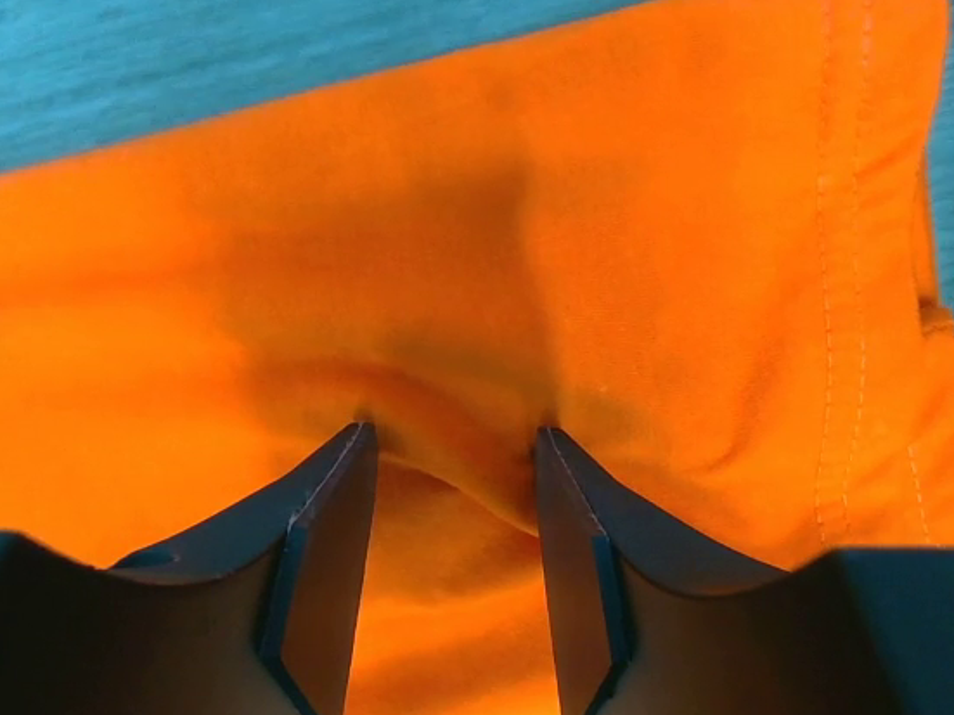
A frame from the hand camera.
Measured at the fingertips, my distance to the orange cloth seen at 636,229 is 6.0 cm.
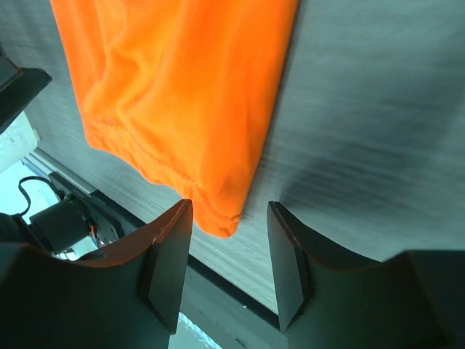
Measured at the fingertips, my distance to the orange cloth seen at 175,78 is 7.1 cm.
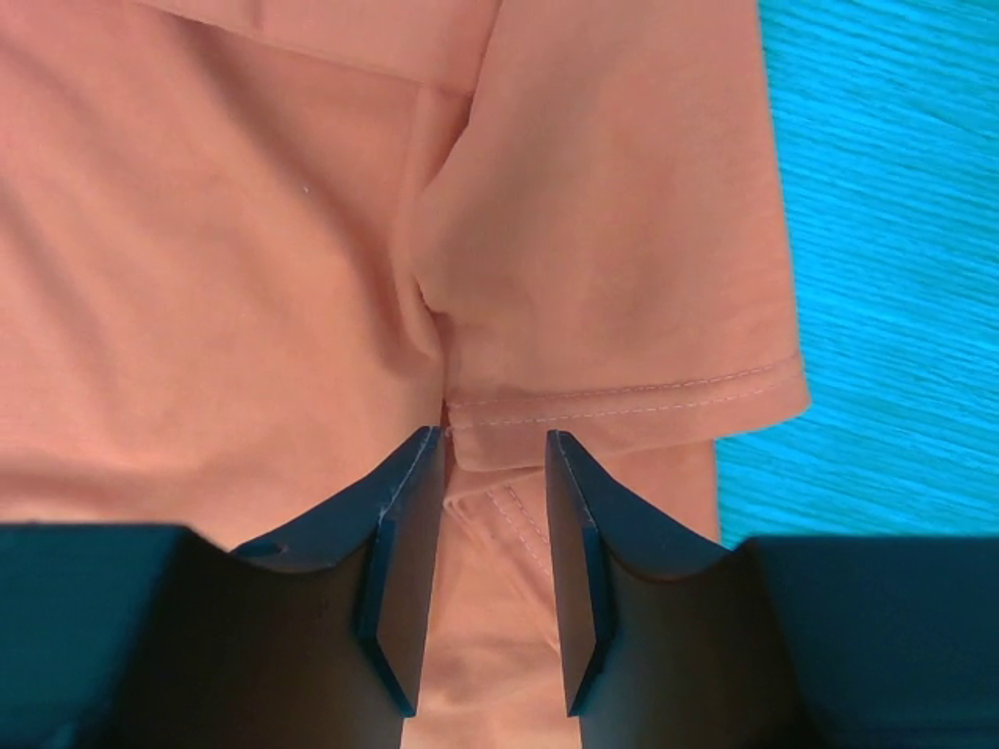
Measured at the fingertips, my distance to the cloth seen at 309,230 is 8.4 cm.
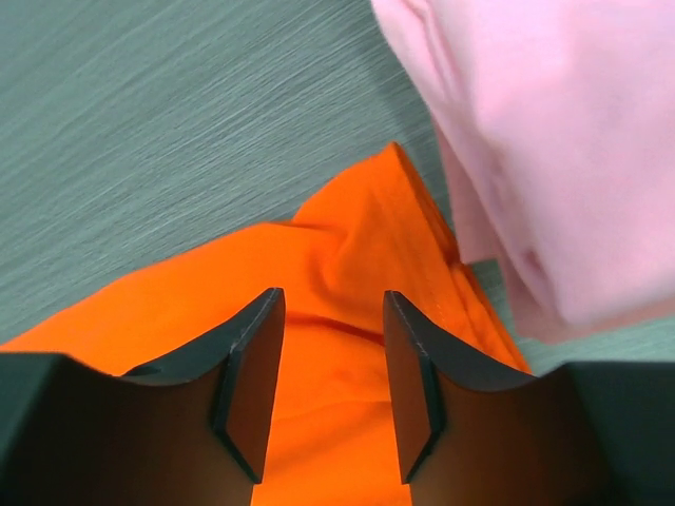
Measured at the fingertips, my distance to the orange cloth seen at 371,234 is 6.9 cm.
